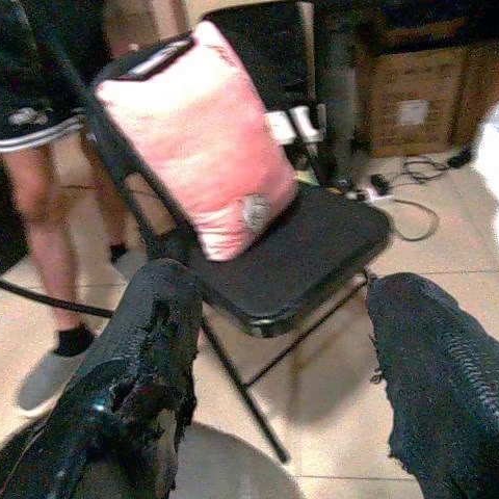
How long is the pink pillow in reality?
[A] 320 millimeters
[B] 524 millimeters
A
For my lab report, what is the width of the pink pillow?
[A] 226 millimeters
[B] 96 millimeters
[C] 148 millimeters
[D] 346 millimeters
A
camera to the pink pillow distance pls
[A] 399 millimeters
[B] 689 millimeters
B
